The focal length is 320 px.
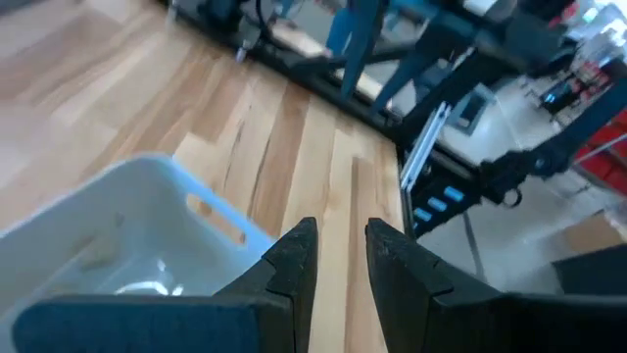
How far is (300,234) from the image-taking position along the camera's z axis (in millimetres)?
89

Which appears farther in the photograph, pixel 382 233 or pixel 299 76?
pixel 299 76

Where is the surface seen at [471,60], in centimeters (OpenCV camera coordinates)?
(23.1, -17.6, 46.7)

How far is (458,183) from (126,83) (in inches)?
22.83

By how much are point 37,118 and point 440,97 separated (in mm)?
511

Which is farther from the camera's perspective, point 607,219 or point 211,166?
point 607,219

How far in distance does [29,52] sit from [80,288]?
242 millimetres

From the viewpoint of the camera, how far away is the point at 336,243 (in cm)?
37.6

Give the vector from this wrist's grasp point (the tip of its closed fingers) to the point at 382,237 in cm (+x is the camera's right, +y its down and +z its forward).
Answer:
(0.8, -0.3, -2.2)

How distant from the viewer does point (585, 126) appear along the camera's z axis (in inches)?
21.40

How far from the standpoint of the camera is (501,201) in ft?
2.18

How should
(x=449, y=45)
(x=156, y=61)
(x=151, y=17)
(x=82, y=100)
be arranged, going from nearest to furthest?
1. (x=449, y=45)
2. (x=82, y=100)
3. (x=156, y=61)
4. (x=151, y=17)

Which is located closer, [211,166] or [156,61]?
[211,166]

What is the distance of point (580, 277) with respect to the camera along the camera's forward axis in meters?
2.47

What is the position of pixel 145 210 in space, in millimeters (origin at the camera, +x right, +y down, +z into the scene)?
(-131, 24, 243)

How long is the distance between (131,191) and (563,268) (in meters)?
3.31

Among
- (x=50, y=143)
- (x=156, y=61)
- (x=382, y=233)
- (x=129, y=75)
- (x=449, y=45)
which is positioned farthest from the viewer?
(x=156, y=61)

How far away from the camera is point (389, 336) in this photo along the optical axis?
0.273ft

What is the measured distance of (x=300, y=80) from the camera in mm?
515

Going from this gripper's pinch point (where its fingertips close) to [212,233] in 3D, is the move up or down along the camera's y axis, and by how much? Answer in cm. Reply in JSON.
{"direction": "down", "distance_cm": 2.4}

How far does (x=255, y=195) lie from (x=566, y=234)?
11.799ft

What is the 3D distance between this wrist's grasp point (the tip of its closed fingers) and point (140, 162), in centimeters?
16.8

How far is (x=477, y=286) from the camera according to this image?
0.06 m

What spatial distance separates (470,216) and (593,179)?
7.473ft

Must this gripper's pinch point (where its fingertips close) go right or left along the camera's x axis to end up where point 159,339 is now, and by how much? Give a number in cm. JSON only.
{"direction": "left", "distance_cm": 2.8}

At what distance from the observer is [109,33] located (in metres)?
0.37

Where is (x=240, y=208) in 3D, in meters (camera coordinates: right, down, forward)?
(-0.078, 0.031, 0.332)
